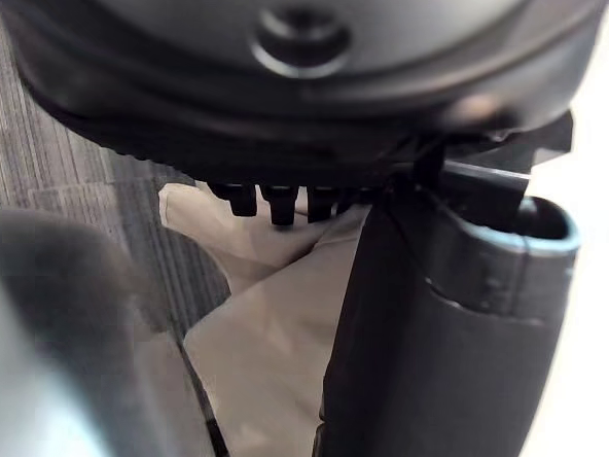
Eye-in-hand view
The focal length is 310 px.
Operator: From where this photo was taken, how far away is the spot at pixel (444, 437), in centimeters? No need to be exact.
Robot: 5 centimeters
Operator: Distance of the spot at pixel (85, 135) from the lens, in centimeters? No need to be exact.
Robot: 7 centimeters
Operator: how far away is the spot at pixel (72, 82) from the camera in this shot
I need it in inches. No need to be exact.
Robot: 2 inches
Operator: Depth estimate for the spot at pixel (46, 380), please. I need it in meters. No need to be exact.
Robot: 0.08 meters
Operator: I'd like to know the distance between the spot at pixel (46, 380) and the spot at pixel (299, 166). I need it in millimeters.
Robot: 92 millimeters
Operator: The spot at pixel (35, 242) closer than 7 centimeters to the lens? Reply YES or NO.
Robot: NO
